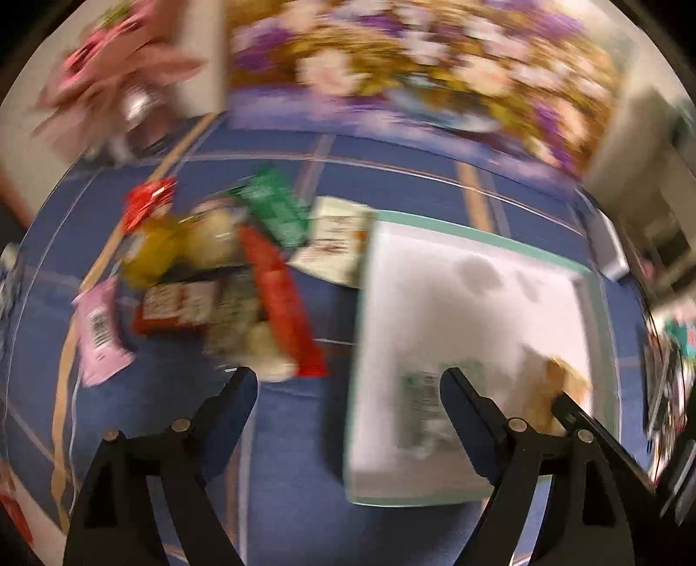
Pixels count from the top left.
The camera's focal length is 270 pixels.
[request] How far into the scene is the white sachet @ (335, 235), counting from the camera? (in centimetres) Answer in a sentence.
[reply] Measured from the camera, the white sachet @ (335, 235) is 23.2 centimetres away.
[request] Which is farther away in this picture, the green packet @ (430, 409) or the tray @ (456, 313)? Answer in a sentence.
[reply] Of the two, the green packet @ (430, 409) and the tray @ (456, 313), the farther is the tray.
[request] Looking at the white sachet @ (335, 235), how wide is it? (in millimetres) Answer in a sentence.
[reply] The white sachet @ (335, 235) is approximately 53 millimetres in width.
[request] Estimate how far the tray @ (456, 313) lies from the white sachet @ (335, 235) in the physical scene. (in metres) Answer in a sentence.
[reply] The segment joining the white sachet @ (335, 235) and the tray @ (456, 313) has a length of 0.128 metres.
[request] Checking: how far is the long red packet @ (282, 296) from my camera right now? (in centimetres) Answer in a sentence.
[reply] The long red packet @ (282, 296) appears at a camera distance of 18.1 centimetres.
